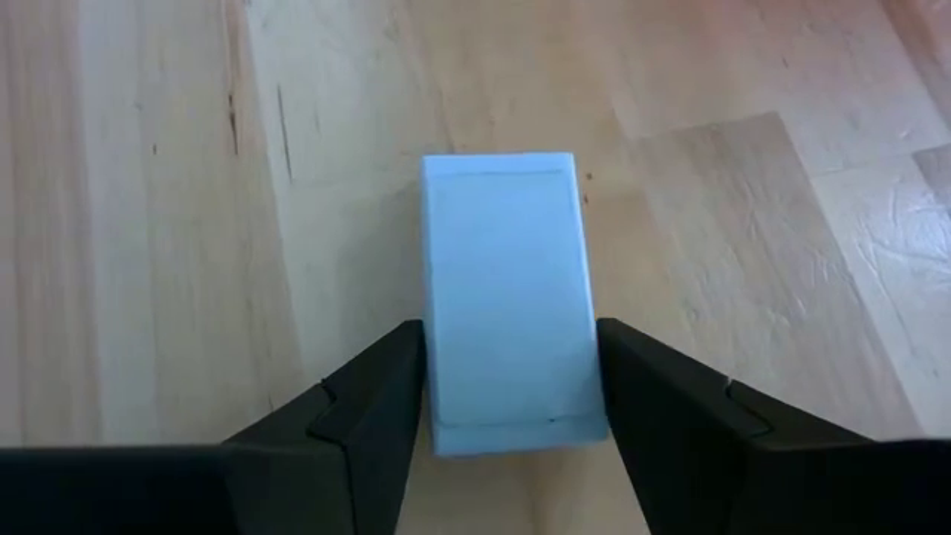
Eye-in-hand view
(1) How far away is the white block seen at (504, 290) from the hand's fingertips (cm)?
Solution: 1.9
